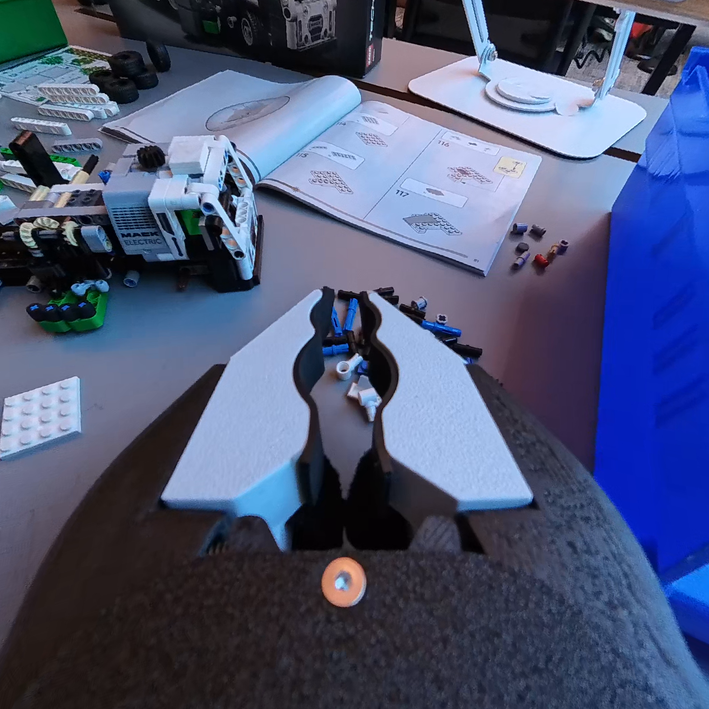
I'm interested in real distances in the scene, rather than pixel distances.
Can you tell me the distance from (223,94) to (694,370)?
46.0 centimetres

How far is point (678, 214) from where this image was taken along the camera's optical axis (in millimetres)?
164

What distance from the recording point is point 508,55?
1.051 metres

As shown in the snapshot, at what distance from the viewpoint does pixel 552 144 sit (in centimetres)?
33.6

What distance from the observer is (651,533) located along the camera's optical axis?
11.7 cm

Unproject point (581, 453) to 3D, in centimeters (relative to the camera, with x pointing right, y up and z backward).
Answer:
(10.8, -4.7, -18.0)

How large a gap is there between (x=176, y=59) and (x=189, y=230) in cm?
40.6

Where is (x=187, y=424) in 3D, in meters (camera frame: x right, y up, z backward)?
(-0.036, -0.015, -0.079)

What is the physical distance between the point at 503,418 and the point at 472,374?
15 mm

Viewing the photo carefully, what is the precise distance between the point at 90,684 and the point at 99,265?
0.212 metres

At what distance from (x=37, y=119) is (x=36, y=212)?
25.7 cm

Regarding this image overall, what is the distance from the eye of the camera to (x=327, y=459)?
0.172m

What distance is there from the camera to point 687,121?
183mm

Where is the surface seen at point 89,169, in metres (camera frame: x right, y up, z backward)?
(-0.169, 0.119, -0.221)

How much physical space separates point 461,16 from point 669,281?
134.8cm

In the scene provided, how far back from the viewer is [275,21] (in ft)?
1.302

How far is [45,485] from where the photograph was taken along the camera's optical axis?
16.2 cm

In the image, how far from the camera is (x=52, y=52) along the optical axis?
1.416 ft
